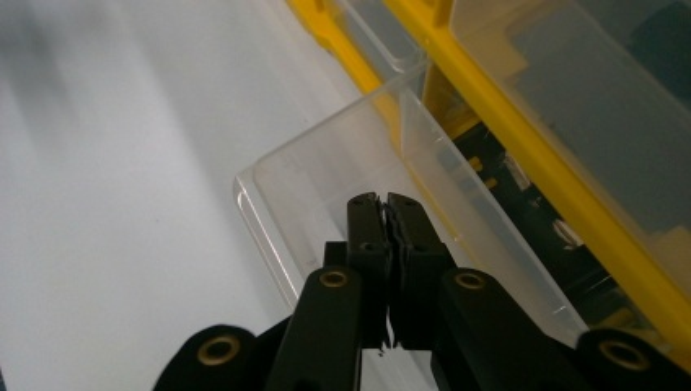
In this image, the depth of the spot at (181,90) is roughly 278 mm.
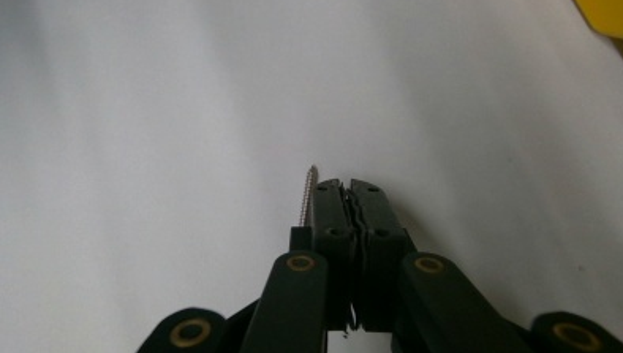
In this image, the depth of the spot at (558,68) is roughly 114 mm.
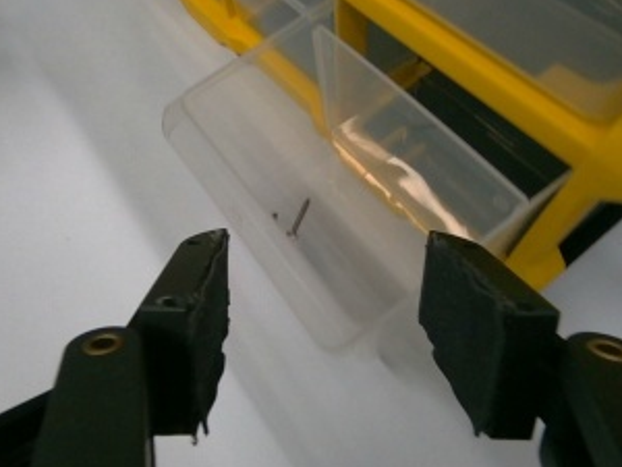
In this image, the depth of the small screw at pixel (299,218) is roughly 266 mm.
